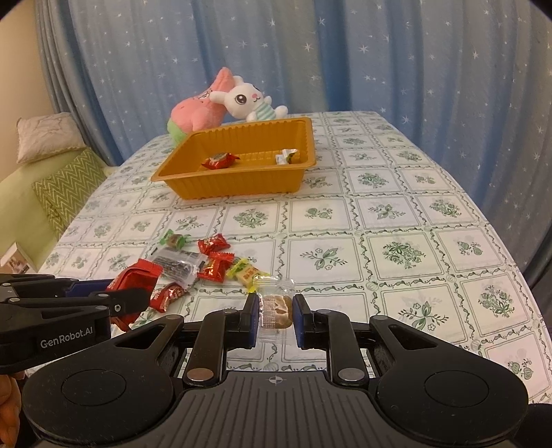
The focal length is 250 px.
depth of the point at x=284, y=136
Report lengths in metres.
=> 0.516 metres
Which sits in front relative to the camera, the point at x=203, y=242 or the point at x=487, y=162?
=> The point at x=203, y=242
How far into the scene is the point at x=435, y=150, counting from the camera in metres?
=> 0.778 metres
